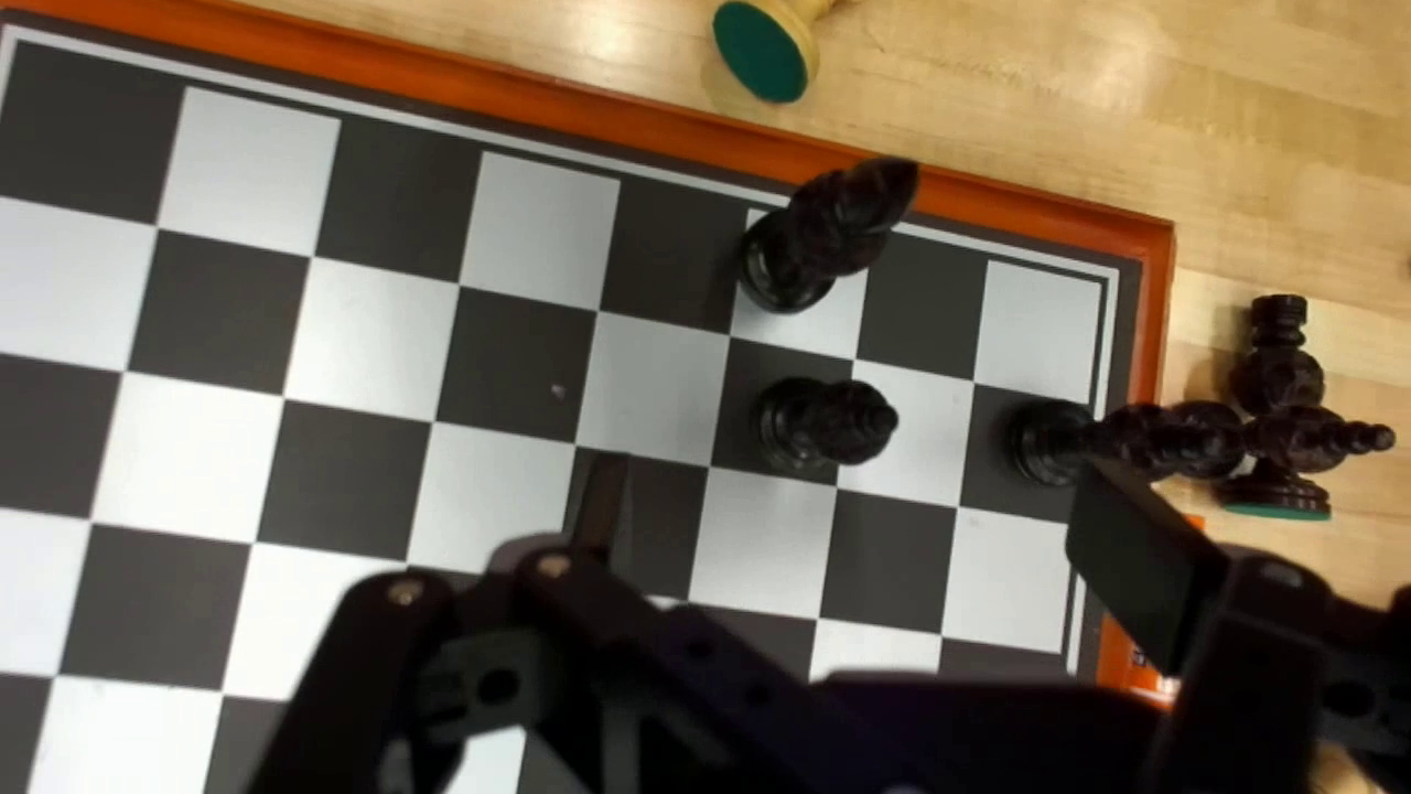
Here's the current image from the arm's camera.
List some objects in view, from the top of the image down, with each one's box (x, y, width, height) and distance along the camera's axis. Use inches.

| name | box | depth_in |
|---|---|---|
| light wooden chess piece | [713, 0, 125, 103] | 9.5 |
| checkered chess board | [0, 17, 1140, 777] | 8.7 |
| black chess piece | [740, 158, 179, 155] | 7.0 |
| black chess piece | [1229, 294, 96, 122] | 10.8 |
| black chess piece | [752, 377, 146, 94] | 8.6 |
| black chess piece | [1009, 400, 234, 86] | 9.5 |
| black chess piece | [1245, 406, 151, 67] | 9.5 |
| black chess piece | [1215, 458, 116, 63] | 10.4 |

